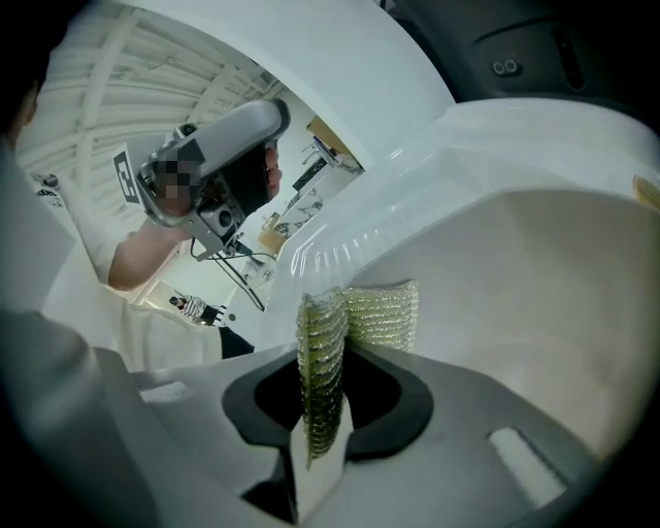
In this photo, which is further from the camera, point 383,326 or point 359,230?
point 359,230

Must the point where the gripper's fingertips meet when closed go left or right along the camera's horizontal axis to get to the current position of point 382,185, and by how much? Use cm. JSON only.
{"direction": "right", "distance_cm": 9.2}

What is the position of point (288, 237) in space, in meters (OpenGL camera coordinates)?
(-0.196, 0.115, -0.708)

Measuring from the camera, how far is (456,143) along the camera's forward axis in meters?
0.146

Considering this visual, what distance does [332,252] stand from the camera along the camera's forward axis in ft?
0.776

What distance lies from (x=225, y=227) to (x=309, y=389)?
0.165 meters

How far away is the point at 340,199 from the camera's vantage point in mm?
263

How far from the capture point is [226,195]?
0.136 meters

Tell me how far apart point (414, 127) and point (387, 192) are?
17.8 centimetres

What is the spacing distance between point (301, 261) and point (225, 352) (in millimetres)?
207

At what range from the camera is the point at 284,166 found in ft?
9.445

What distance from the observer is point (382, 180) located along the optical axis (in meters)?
0.231

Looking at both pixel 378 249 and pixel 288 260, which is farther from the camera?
pixel 288 260

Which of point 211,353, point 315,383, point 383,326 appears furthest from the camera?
point 211,353

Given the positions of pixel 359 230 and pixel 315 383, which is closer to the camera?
pixel 315 383

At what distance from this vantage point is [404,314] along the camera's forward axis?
0.346ft

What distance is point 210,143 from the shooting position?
0.247 feet

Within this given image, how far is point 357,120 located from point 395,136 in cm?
8.3

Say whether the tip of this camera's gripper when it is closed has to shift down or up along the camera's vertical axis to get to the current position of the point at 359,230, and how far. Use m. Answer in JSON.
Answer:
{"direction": "up", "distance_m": 0.101}

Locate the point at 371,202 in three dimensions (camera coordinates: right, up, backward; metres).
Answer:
(0.068, 0.097, -0.239)

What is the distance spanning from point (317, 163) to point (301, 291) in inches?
52.11

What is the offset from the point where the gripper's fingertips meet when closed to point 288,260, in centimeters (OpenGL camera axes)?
(-7.2, 5.6, -18.1)

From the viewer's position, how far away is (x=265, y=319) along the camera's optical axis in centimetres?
20.2

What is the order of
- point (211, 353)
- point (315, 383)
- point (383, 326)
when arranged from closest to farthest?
point (315, 383)
point (383, 326)
point (211, 353)

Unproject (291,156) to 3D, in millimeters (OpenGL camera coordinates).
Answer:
(-784, 2147, -2739)

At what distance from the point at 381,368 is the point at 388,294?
0.050 meters

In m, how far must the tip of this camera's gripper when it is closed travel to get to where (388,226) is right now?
0.168
